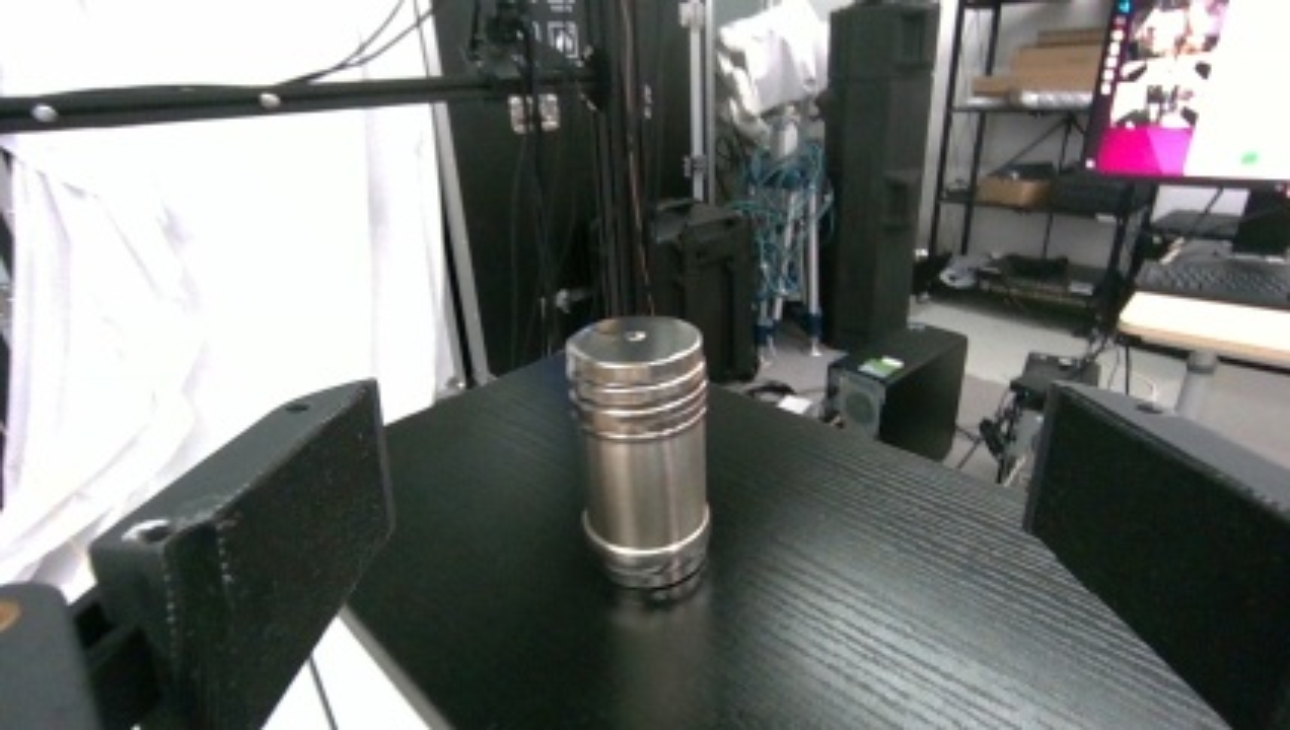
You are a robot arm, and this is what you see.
sensor-to-silver metal cylinder at x=637, y=451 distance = 19.2 cm
sensor-to-small black raised table at x=853, y=606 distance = 20.1 cm
width of the silver metal cylinder at x=637, y=451 = 3.7 cm
the silver metal cylinder at x=637, y=451 maximum length = 8.6 cm
